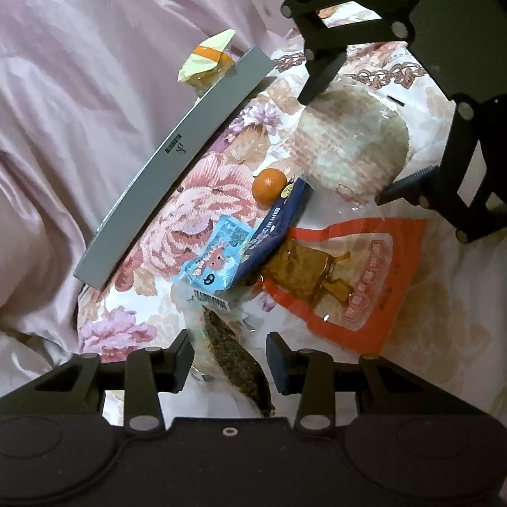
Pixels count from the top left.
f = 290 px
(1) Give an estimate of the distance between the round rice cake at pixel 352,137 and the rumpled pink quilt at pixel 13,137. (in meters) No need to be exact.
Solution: 0.52 m
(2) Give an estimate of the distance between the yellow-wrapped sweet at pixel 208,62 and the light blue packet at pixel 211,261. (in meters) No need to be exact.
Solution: 0.22 m
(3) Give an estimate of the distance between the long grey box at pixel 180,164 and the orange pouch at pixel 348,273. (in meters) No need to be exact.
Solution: 0.21 m
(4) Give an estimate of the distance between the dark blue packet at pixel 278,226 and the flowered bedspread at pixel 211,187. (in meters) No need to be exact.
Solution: 0.10 m
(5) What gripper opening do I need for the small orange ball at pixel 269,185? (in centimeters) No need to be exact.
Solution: 4 cm
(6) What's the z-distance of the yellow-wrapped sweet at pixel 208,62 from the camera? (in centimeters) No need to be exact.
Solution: 26 cm
